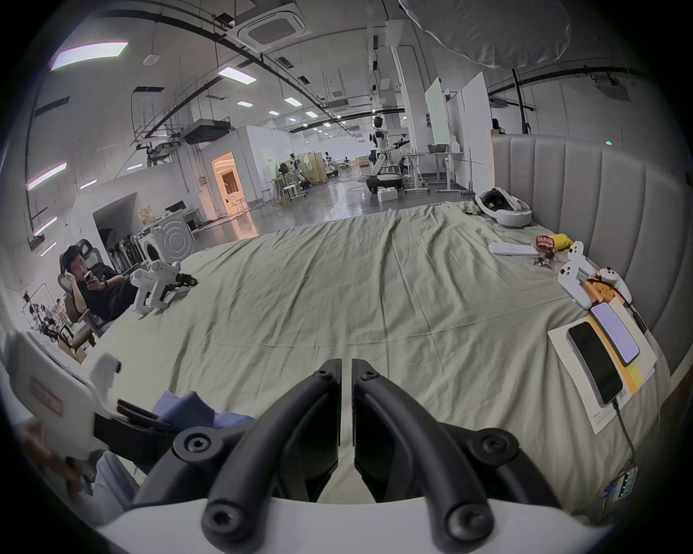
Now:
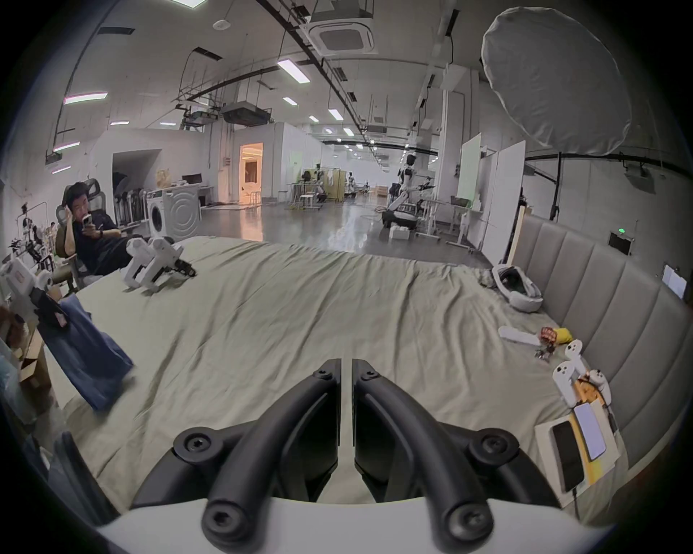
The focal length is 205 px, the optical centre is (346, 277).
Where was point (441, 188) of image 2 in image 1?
[417, 140]
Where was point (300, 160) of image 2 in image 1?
[273, 156]
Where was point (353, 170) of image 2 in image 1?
[329, 149]
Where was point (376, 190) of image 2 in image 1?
[357, 162]
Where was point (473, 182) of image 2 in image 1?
[445, 126]
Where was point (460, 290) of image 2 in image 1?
[443, 222]
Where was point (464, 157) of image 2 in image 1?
[429, 104]
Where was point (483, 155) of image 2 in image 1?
[448, 98]
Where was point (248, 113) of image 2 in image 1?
[208, 129]
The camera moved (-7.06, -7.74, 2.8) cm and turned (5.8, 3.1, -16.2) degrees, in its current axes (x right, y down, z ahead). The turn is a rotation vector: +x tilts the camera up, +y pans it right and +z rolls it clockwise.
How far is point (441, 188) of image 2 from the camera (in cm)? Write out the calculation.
Same point in image 1: (417, 140)
Lens distortion: too large to triangulate
Estimated depth ≈ 474.7 cm
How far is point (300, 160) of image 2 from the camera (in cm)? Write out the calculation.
Same point in image 1: (273, 156)
Lens distortion: too large to triangulate
Estimated depth ≈ 639.0 cm
